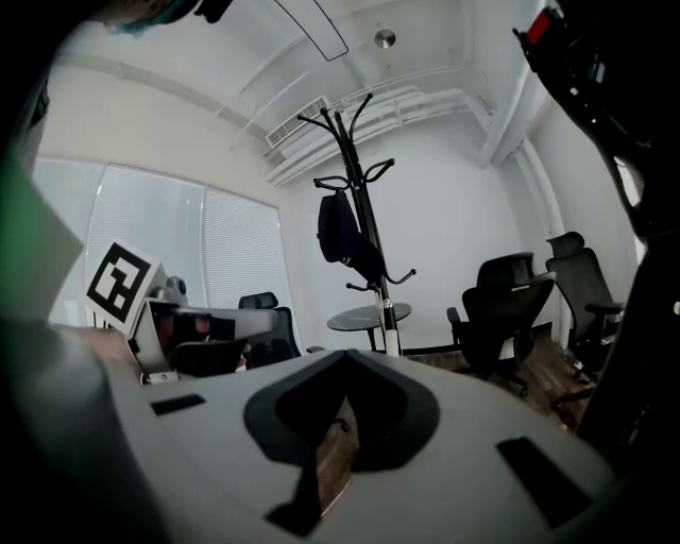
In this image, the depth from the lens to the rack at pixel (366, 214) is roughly 0.47 m.
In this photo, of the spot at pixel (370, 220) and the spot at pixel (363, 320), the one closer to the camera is the spot at pixel (370, 220).
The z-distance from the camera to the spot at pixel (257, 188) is 1.94 m.
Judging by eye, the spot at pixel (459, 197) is 1.42 m from the camera.
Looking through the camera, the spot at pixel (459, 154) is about 1.37 m away.
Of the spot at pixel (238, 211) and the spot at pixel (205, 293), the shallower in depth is the spot at pixel (205, 293).
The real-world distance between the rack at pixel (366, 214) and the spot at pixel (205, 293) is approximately 1.64 m.
